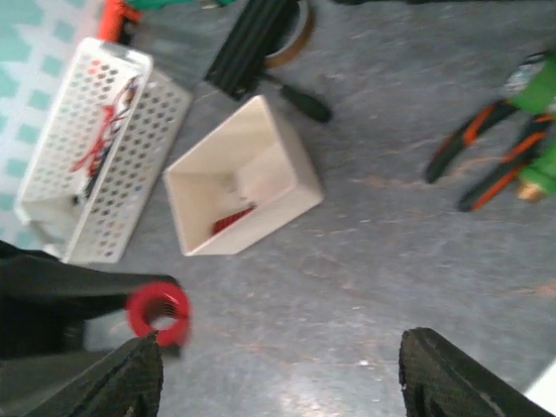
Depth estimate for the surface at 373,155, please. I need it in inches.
It's roughly 14.9 in from the lens.

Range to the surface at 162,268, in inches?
I'd say 20.1 in.

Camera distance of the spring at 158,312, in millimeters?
200 mm from the camera.

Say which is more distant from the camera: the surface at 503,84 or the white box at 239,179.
The white box at 239,179 sits farther back.

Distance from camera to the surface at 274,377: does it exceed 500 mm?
No

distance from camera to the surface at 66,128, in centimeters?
62.0 cm from the camera.

